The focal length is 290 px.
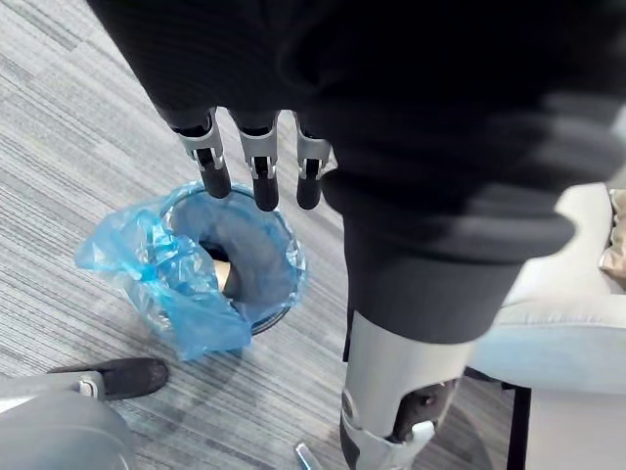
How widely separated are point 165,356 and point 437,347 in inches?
24.86

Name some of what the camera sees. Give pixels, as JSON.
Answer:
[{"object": "blue bag", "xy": [161, 279]}]

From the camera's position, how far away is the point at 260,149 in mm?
143

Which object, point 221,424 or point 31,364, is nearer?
point 31,364

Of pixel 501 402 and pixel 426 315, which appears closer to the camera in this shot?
pixel 426 315

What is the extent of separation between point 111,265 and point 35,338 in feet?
1.13

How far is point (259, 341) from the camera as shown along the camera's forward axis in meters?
0.67

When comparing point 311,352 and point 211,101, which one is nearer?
point 211,101

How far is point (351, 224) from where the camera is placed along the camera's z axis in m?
0.07

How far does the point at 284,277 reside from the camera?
49.1 cm

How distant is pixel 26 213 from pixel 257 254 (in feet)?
1.37

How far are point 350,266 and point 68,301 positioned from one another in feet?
2.11

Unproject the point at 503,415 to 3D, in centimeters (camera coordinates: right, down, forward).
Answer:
(62.5, 58.2, 100.8)

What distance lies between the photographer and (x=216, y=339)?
35.4cm

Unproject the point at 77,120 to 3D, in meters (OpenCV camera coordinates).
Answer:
(-0.498, -0.255, 0.605)

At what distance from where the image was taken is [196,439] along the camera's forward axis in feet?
1.84

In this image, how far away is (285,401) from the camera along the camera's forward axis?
657 millimetres

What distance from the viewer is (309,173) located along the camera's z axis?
14.4 centimetres
